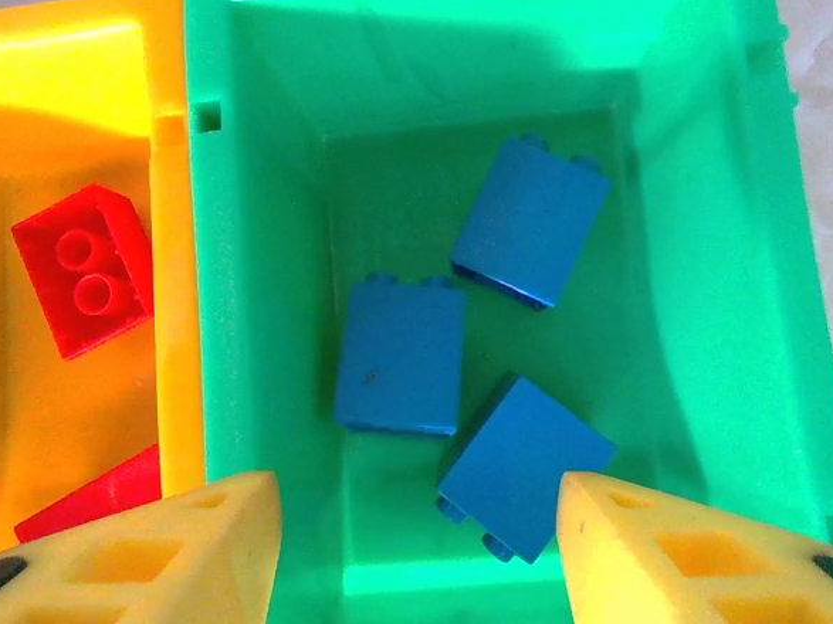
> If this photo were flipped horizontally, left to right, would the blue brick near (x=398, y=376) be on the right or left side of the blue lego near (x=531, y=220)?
right
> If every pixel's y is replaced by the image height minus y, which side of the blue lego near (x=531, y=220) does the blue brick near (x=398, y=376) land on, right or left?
left
